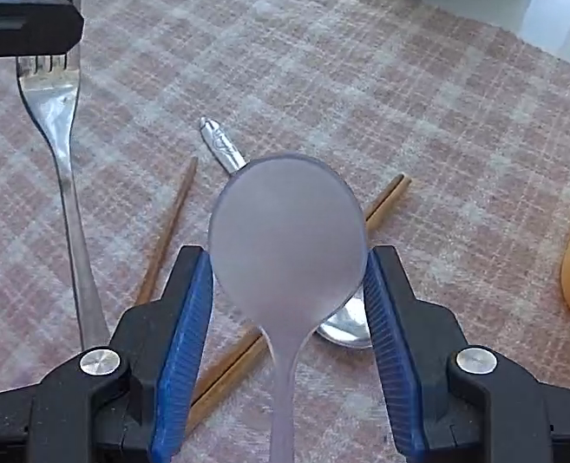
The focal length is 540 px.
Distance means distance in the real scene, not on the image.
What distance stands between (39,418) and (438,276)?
22.2cm

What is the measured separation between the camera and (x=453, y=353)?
85 millimetres

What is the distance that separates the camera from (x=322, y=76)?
32.3cm

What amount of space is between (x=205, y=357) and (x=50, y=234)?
0.113 metres

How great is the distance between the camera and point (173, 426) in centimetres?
8.4

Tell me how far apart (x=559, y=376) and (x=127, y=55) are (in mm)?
328

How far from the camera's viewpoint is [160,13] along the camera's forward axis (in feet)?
1.175

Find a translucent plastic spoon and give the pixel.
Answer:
[288,232]

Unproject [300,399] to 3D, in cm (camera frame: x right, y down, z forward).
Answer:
(0.7, 7.8, 23.9)

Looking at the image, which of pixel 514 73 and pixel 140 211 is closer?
pixel 140 211

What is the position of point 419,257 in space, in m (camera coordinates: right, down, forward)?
(0.068, 0.015, 0.267)

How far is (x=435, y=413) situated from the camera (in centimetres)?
7.7

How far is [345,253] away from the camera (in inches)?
4.82

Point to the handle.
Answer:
(69, 189)

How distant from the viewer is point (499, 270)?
0.855ft

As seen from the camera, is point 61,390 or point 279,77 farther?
point 279,77

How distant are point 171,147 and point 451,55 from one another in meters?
0.190

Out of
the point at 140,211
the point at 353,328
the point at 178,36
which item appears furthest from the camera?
the point at 178,36

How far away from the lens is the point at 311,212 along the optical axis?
0.392 feet
